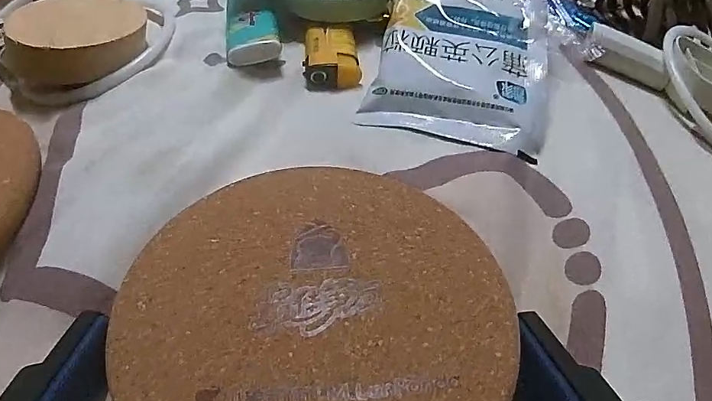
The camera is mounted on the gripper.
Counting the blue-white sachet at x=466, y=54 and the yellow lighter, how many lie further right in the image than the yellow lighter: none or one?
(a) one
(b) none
(a)
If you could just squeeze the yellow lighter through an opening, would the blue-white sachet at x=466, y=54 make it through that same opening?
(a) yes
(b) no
(b)
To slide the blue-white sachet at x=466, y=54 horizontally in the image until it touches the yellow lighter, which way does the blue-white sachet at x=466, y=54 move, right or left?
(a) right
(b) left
(b)
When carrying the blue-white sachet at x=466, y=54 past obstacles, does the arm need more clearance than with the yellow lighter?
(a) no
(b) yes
(b)
